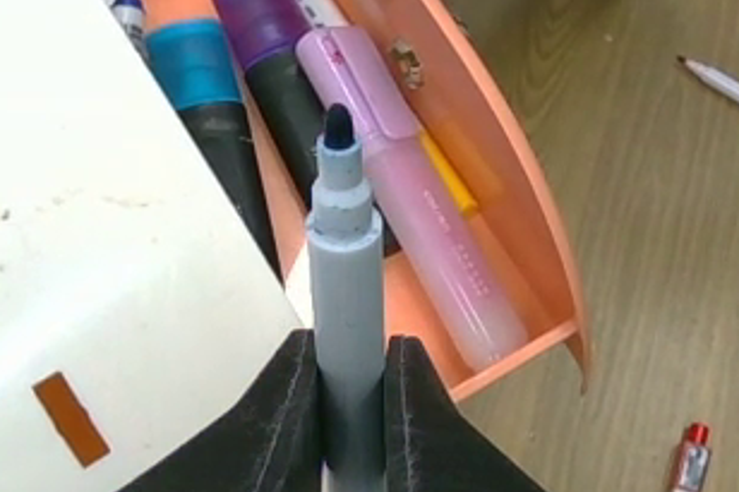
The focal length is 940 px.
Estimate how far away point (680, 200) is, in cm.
50.1
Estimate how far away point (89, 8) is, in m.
0.238
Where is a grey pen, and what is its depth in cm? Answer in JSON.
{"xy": [346, 243], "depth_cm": 11.0}
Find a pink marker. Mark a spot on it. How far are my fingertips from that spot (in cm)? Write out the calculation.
Where the fingertips would meet: pixel (357, 355), depth: about 14.9 cm
Pink marker: pixel (339, 58), depth: about 28.6 cm
Forward = object depth - fingertip depth = 28.6 - 14.9 = 13.7 cm
Right of the fingertips: about -1.1 cm
Down from the fingertips: about -7.3 cm
Straight-line distance = sqrt(forward^2 + right^2 + down^2) = sqrt(13.7^2 + (-1.1)^2 + (-7.3)^2) = 15.6 cm
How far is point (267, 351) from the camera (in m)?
0.220
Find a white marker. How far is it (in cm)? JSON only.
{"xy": [730, 87], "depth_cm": 51.9}
